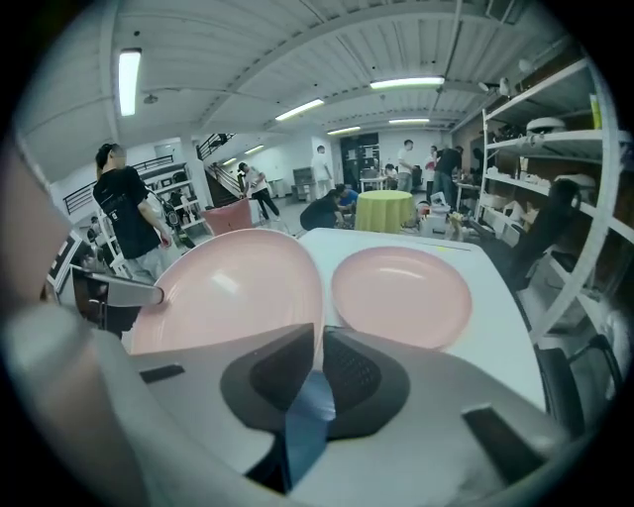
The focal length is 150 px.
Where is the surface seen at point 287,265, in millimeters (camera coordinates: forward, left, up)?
(160, 33, -17)

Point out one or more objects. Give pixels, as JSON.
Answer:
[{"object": "blue spatula", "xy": [308, 417]}]

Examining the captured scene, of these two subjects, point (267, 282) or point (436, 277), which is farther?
point (436, 277)

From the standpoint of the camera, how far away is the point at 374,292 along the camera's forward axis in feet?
0.893

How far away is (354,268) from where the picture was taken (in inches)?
12.76

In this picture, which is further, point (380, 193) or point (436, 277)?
point (380, 193)

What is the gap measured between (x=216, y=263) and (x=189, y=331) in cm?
8.9

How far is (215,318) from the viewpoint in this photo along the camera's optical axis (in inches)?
5.44

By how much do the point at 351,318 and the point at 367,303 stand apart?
0.044m

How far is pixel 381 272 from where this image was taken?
1.040ft

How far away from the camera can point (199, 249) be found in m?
0.165

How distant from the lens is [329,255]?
0.418 m

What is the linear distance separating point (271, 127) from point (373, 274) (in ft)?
17.671

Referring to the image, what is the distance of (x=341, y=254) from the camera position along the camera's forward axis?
0.412m

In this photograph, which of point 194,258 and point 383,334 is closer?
point 194,258

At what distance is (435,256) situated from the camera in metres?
0.282

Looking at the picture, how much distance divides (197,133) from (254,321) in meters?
4.798

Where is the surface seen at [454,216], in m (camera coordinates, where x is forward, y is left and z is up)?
(1.765, -2.060, 0.508)
